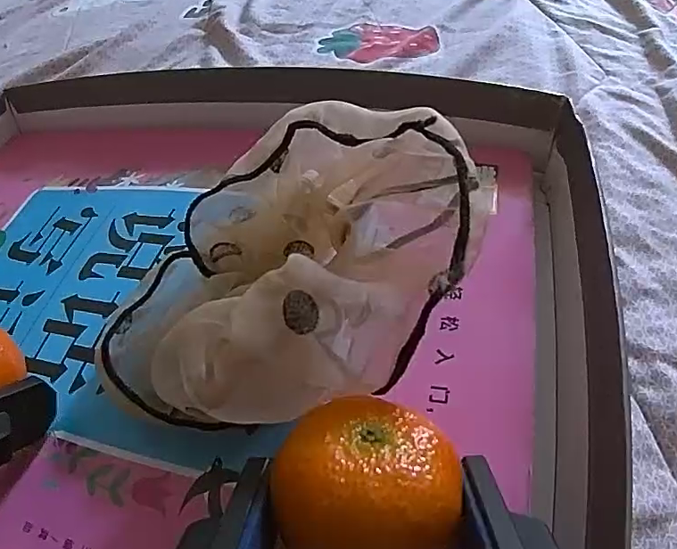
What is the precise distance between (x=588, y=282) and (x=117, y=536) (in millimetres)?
149

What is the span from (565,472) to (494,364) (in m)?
0.039

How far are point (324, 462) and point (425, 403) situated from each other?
5.4cm

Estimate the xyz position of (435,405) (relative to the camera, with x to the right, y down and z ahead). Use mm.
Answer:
(26, 35, 143)

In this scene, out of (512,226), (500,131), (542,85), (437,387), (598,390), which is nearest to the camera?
(598,390)

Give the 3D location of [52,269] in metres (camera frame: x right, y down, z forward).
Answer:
(-0.112, -0.004, 0.193)

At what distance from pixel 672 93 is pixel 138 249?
29.0 centimetres

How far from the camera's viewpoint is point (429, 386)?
0.483 ft

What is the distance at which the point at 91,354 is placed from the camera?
0.534ft

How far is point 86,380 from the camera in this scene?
0.512 feet

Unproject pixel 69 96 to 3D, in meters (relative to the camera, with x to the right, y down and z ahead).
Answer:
(-0.147, -0.100, 0.263)

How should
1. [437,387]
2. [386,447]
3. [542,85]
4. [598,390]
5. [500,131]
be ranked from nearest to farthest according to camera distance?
[386,447] < [598,390] < [437,387] < [500,131] < [542,85]

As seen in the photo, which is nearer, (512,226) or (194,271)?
(194,271)

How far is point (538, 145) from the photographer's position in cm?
21.7

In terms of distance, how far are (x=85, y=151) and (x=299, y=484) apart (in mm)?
225

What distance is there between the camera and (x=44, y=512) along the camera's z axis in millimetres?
126

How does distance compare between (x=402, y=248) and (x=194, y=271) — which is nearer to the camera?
(x=402, y=248)

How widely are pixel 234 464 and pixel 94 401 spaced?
5.1 centimetres

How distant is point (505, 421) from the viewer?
0.136 meters

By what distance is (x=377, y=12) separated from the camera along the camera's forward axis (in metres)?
0.344

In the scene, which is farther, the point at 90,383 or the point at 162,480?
the point at 90,383

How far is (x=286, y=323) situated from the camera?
109mm

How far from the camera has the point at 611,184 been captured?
0.212 m
